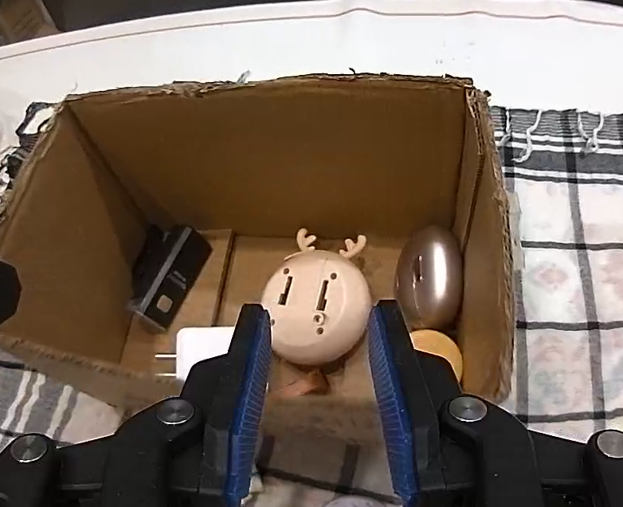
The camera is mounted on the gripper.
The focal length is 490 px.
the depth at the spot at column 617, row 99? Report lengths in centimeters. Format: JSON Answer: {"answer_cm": 37.2}
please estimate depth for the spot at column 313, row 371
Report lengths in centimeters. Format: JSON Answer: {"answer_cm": 29.8}
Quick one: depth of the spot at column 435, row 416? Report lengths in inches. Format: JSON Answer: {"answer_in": 3.2}
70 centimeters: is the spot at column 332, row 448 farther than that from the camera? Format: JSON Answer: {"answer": false}
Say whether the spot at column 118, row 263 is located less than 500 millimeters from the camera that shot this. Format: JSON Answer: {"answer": true}
